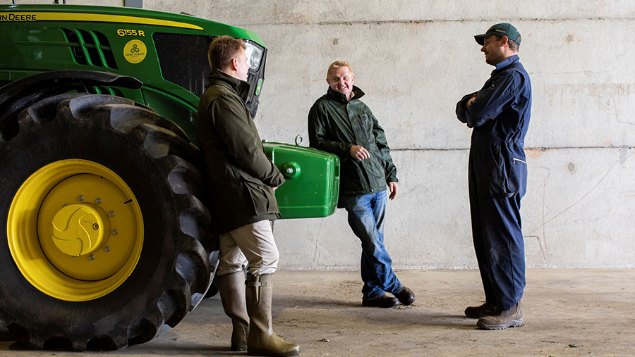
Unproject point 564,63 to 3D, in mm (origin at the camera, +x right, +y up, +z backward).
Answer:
(2352, 1104, -5375)

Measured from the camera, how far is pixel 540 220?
17.7 ft

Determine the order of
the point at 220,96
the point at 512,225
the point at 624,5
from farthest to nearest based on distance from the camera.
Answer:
1. the point at 624,5
2. the point at 512,225
3. the point at 220,96

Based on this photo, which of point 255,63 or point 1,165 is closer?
point 1,165

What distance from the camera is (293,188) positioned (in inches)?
126

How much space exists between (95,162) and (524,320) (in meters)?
2.73

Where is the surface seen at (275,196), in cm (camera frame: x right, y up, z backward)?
(-23, -10, -310)

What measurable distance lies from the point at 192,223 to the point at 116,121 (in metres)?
0.64

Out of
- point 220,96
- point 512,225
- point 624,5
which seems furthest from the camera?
point 624,5

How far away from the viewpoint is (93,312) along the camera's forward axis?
9.14 ft

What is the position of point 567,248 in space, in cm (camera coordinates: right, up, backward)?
(239, -67, -539)

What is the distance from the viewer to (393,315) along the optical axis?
3715mm

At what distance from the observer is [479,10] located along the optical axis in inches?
212

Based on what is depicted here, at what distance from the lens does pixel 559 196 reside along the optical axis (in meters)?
5.39

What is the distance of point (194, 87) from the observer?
129 inches

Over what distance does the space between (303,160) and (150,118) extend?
0.87 meters

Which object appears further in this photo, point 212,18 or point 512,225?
point 212,18

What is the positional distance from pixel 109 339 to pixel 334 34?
3.70 meters

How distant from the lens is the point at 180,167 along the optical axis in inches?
108

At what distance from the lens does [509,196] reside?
333 centimetres

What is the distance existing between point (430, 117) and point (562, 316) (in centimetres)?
239

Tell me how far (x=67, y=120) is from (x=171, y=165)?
1.93ft

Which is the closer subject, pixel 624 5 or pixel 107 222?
pixel 107 222
